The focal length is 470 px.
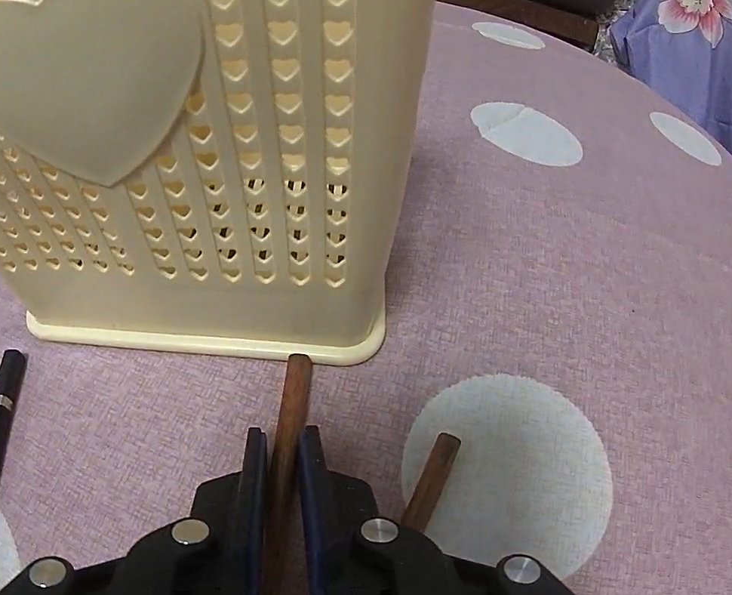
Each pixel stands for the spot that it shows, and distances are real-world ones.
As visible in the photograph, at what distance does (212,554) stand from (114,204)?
7.9 cm

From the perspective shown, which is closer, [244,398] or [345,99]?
[345,99]

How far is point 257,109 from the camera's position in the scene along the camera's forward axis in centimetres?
7.7

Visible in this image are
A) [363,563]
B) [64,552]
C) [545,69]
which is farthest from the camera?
[545,69]

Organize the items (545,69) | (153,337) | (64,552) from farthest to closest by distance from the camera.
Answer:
1. (545,69)
2. (153,337)
3. (64,552)

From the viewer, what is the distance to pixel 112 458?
0.385 feet

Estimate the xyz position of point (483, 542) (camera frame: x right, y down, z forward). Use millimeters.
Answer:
(35, 66, 114)

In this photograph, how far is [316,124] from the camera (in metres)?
0.081

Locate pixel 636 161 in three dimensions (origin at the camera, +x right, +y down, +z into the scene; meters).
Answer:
(0.176, -0.087, 0.252)

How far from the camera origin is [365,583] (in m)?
0.065

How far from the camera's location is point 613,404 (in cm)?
14.5

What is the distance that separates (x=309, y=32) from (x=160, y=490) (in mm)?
119

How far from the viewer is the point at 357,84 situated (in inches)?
2.93

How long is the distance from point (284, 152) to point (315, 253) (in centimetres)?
3.0

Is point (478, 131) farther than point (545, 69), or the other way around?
point (545, 69)

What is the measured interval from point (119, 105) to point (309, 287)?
0.066m

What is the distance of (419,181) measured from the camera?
21.0 centimetres

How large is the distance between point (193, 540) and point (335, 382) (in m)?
0.080

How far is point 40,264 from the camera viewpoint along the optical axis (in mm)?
113

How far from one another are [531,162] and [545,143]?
2.9 cm

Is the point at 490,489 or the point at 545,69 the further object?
the point at 545,69

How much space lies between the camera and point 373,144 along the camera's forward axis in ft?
0.281

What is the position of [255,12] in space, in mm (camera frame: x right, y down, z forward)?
(-15, -45, 62)
